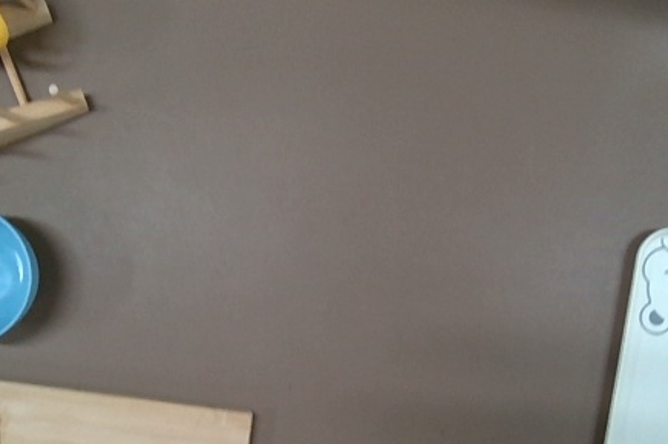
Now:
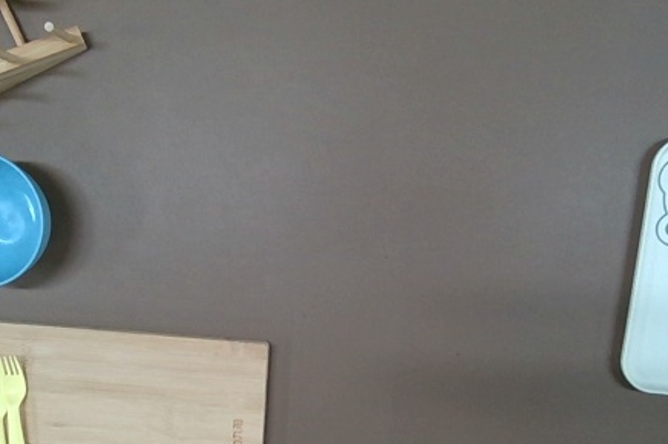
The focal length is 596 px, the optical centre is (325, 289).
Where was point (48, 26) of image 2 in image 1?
[52, 89]
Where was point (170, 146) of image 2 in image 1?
[165, 210]
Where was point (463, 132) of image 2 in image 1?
[455, 213]
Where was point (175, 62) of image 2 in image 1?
[175, 129]
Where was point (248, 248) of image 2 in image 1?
[237, 316]
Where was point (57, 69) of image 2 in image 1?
[57, 129]
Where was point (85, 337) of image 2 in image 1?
[64, 398]
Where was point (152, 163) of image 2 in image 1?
[145, 226]
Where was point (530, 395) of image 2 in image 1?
out of view
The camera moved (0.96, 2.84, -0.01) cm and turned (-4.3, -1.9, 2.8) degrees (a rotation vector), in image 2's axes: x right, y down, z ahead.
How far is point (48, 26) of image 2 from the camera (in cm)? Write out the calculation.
Same point in image 1: (52, 89)
Lens distortion: small
Corrected for the turn = (52, 89) rotated by (4.3, 1.9, -2.8) degrees = (58, 55)
Shift in y = 55 - 26 = 29 px
Pixels from centre = 55 - 289 = -234 px
Depth = (focal length * move down - pixels from centre * move ahead) / shift = (596 * 2.84 - (-234) * (-0.01)) / 29 = (1692.64 - 2.34) / 29 = 1690.3 / 29 = 58.3 cm
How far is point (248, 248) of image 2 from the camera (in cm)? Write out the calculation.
Same point in image 1: (237, 316)
Lens distortion: small
Corrected for the turn = (237, 316) rotated by (4.3, 1.9, -2.8) degrees = (257, 275)
Shift in y = 275 - 248 = 27 px
Pixels from centre = 275 - 289 = -14 px
Depth = (focal length * move down - pixels from centre * move ahead) / shift = (596 * 2.84 - (-14) * (-0.01)) / 27 = (1692.64 - 0.14) / 27 = 1692.5 / 27 = 62.7 cm
